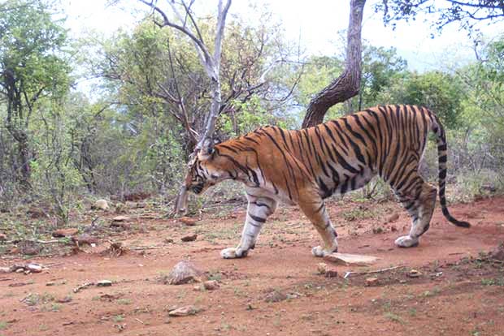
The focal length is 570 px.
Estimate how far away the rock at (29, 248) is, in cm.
824.2
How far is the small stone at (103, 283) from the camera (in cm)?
586.3
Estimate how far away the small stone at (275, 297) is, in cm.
491.4
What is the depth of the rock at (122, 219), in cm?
1075.8
